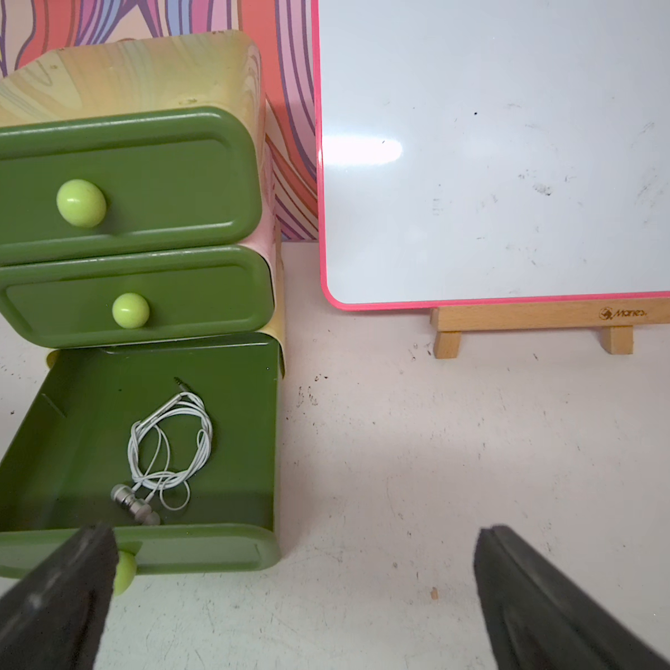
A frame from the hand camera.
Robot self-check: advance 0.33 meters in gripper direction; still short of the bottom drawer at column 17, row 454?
No.
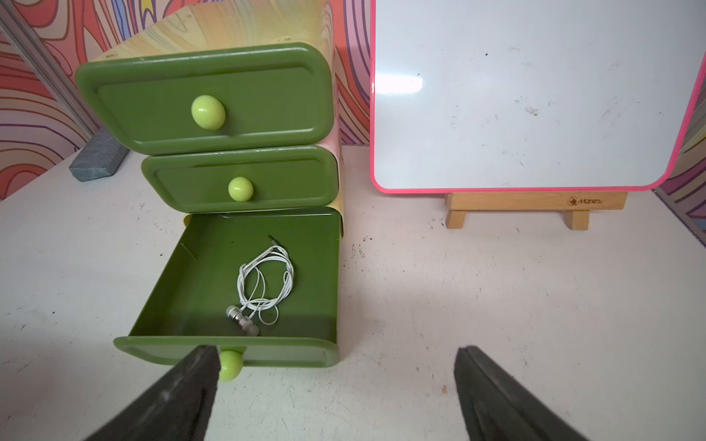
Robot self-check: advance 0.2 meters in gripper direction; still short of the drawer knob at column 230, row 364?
No.
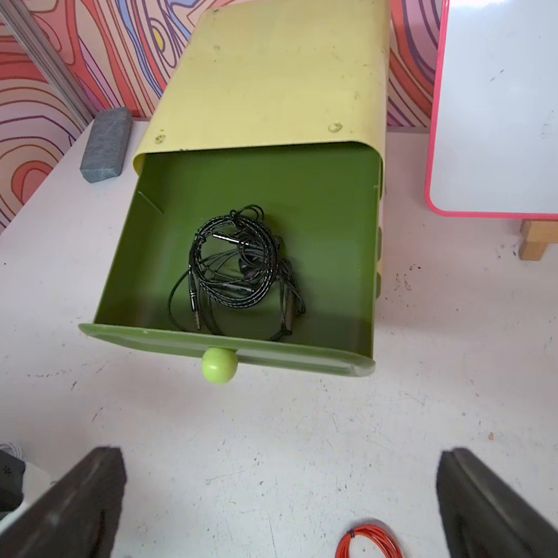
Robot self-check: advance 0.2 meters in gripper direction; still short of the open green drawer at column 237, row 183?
Yes.
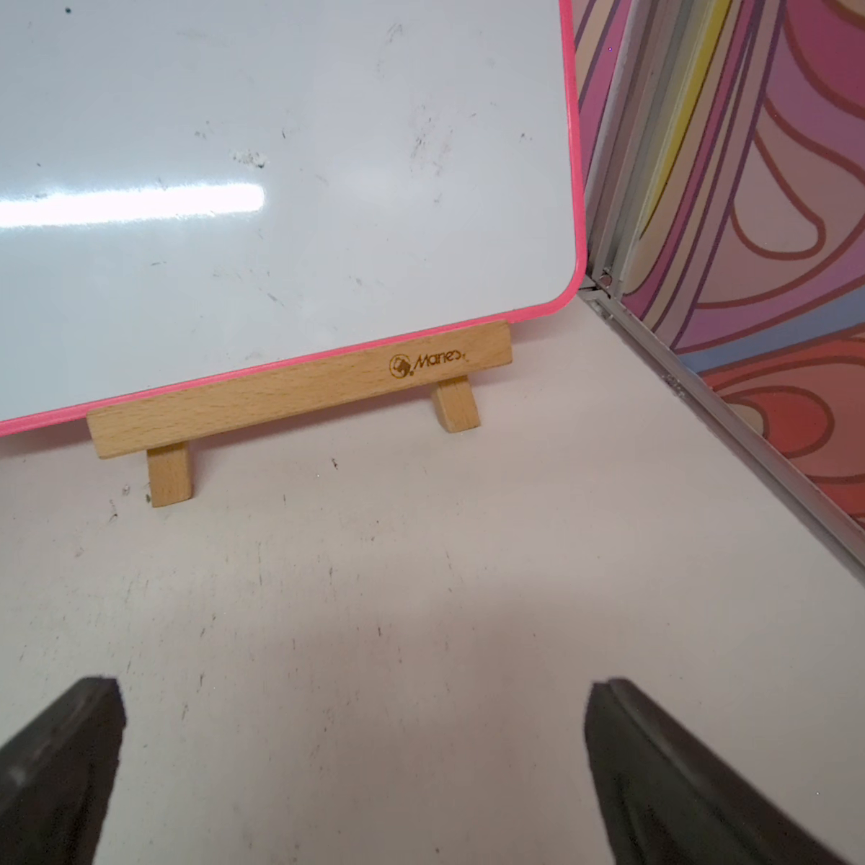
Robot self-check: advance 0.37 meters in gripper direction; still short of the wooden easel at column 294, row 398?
No.
